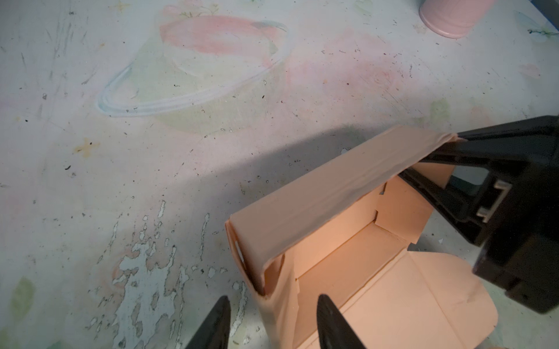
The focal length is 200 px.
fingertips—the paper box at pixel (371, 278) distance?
12.9 cm.
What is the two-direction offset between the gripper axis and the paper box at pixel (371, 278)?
Right by 9.3 cm / down by 6.0 cm.
